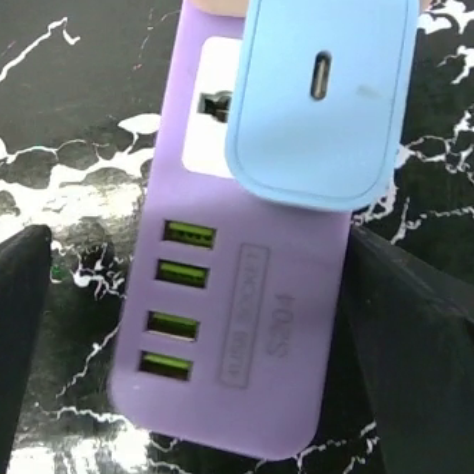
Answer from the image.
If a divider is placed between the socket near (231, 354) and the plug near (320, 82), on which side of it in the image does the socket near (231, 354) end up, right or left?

left

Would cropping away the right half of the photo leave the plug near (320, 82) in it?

no

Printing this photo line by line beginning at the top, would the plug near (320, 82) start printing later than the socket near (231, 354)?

no

